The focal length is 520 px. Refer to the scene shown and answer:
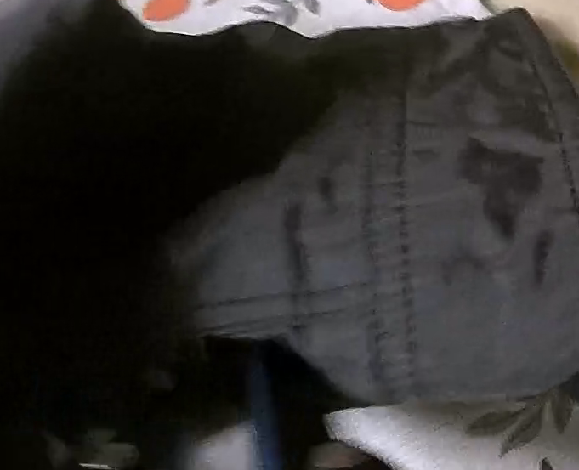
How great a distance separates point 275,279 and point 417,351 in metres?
0.031

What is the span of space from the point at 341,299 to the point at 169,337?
4.1 centimetres

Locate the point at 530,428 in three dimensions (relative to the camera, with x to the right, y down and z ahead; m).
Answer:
(0.060, 0.047, 0.112)

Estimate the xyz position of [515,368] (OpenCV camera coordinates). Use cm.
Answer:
(4.3, 2.5, 8.9)

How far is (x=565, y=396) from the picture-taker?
112mm

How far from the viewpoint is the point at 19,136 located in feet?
0.311

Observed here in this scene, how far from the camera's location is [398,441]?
0.119 metres

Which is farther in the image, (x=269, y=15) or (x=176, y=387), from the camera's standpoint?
(x=269, y=15)

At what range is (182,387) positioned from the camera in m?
0.113

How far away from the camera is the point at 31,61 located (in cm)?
9.2

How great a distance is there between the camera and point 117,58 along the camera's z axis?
0.340 ft

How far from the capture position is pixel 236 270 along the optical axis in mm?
109

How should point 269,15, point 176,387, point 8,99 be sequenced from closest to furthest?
point 8,99, point 176,387, point 269,15

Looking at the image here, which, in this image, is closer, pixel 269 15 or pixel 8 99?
pixel 8 99

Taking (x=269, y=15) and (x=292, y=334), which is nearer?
(x=292, y=334)

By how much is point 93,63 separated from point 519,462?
0.133 metres

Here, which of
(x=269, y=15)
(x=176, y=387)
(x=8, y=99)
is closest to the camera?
(x=8, y=99)

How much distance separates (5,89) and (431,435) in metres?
0.123

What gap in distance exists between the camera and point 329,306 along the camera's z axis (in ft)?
0.328

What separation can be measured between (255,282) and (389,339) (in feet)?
0.097

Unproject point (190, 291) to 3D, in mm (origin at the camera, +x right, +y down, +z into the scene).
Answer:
(-22, 12, 113)

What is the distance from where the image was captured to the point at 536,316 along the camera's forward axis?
0.286ft

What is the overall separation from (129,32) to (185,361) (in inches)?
2.93
